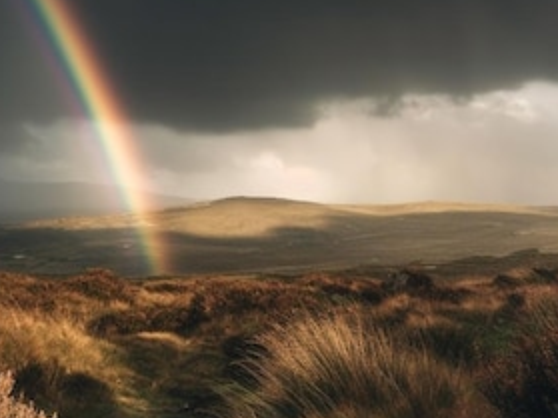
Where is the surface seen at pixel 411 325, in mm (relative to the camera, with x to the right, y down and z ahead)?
(2174, 2002, 10725)

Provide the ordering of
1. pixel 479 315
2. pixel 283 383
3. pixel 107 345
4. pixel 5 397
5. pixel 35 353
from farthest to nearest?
pixel 479 315, pixel 107 345, pixel 35 353, pixel 283 383, pixel 5 397

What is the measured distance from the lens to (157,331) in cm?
1361

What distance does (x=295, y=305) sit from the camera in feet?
51.2

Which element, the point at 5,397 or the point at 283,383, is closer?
the point at 5,397

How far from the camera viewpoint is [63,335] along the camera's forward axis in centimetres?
986

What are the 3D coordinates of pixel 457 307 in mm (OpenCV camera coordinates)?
(4005, 2305, 14754)

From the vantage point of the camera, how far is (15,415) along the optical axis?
17.4ft

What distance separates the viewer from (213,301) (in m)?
15.9

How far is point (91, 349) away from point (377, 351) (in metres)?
4.92

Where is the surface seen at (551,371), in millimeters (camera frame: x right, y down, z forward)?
(2009, 1238, 4920)

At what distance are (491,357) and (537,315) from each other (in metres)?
2.12

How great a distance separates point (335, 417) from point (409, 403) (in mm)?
655

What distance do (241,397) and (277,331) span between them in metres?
3.16

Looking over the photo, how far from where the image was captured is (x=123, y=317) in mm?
14051

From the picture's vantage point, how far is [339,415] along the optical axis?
5447 mm

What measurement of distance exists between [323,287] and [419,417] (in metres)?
16.2

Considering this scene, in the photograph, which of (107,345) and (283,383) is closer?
(283,383)

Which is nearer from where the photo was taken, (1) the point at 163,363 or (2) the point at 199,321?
(1) the point at 163,363

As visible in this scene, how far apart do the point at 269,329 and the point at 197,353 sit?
1496mm

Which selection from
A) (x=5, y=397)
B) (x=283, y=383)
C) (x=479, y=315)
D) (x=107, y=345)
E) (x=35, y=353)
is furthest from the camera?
(x=479, y=315)

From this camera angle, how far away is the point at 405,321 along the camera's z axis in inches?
468

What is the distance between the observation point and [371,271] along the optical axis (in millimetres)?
54222
